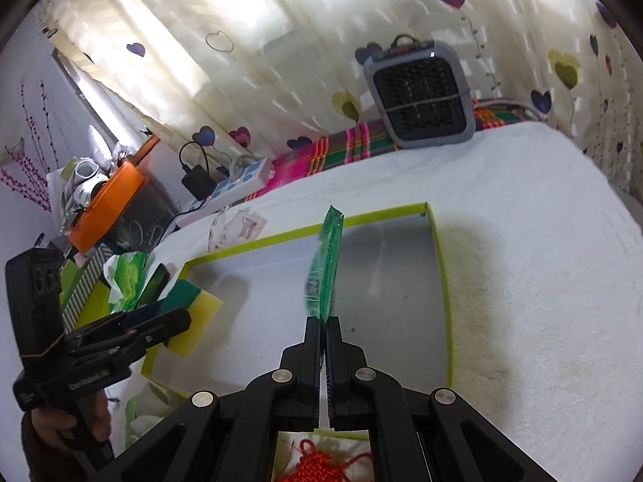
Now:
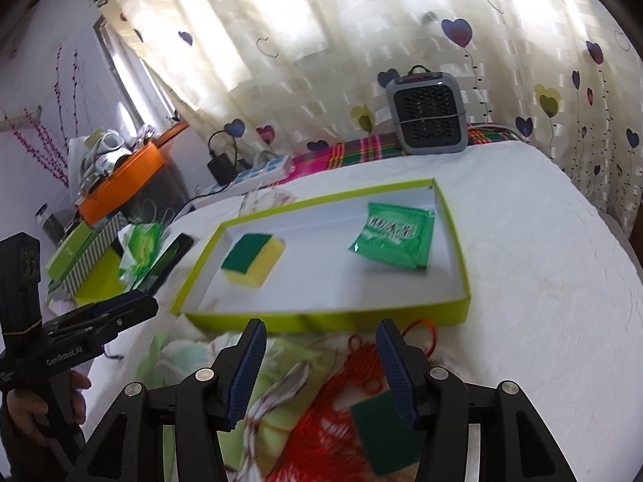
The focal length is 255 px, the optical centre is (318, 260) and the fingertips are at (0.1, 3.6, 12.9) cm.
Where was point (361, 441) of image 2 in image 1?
out of view
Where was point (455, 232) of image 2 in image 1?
[447, 290]
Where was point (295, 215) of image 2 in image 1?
[258, 252]
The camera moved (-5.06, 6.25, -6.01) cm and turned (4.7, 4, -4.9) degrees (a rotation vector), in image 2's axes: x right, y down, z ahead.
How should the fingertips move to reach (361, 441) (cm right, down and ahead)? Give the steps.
Match in image 1: out of view, so can't triangulate
Estimated depth: about 10.9 cm
Right of the camera: about 2.2 cm
Down from the camera: about 9.6 cm
Offset = (right, down, depth) - fingertips = (2.2, 9.6, 10.9) - (0.1, 3.6, 12.9) = (2.1, 6.0, -2.0) cm
Is that point where the fingertips would close? no
